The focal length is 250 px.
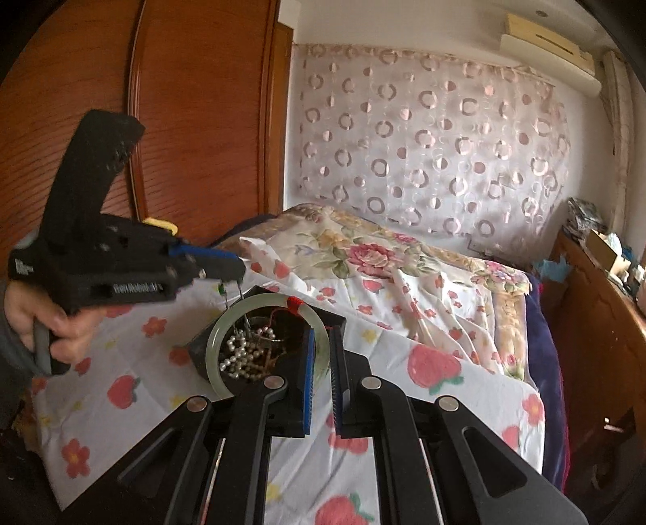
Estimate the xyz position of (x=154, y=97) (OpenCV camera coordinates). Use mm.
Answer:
(-580, -606, 552)

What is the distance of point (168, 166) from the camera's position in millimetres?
741

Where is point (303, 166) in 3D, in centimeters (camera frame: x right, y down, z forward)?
(-16.3, -95.5, 211.4)

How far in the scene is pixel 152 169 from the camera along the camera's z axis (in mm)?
686

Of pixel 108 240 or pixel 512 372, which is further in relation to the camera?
pixel 512 372

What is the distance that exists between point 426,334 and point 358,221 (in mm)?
835

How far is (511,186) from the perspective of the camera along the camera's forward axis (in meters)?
1.35

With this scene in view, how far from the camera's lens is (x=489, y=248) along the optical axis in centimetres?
164.5

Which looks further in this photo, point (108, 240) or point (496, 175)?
point (496, 175)

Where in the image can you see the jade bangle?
(226, 323)

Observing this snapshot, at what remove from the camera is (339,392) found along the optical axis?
0.254ft

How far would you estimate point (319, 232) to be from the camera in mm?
1180

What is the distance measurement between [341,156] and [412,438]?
6.986ft

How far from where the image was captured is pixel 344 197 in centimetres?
208.7

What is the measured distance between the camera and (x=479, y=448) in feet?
0.15

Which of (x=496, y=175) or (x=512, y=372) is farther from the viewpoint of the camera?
(x=496, y=175)

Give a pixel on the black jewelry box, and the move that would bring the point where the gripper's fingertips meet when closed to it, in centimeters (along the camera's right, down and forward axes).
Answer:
(264, 343), offset (-6.7, 4.5, 14.3)

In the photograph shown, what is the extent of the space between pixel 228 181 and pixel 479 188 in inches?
66.19

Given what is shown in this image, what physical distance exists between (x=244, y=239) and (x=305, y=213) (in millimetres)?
511
